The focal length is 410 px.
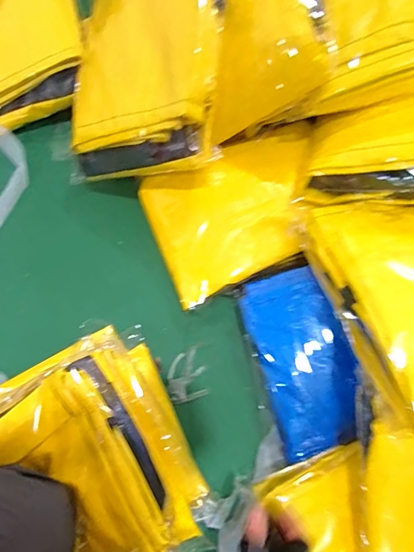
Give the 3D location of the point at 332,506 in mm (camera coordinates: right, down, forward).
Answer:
(157, 291, 511)

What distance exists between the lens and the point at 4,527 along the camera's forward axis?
0.381 metres

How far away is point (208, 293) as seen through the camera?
637mm

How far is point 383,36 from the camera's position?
1.819 feet

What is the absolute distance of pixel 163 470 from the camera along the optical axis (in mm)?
481

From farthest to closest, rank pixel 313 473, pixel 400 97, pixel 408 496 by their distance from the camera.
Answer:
pixel 400 97 → pixel 313 473 → pixel 408 496

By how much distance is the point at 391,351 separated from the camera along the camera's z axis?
437mm

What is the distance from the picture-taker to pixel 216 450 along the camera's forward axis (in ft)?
2.052

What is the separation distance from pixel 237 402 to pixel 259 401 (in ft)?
0.112

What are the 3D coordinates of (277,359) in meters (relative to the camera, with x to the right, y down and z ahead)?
(0.102, 0.125, 0.606)

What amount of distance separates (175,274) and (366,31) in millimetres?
418

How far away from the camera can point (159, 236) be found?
66.2cm

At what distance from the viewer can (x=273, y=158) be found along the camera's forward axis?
0.668 metres

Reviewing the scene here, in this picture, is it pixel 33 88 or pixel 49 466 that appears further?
pixel 33 88

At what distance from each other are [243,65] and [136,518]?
0.586 m

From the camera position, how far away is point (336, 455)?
54.8 centimetres

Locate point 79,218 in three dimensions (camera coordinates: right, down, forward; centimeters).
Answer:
(-22.4, -9.7, 72.0)

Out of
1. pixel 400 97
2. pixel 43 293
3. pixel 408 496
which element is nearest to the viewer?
pixel 408 496

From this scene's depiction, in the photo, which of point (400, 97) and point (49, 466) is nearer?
point (49, 466)

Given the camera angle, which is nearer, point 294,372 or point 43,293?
point 294,372

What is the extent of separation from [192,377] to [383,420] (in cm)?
29.2

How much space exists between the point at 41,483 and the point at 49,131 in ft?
2.004

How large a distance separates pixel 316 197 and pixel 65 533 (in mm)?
538
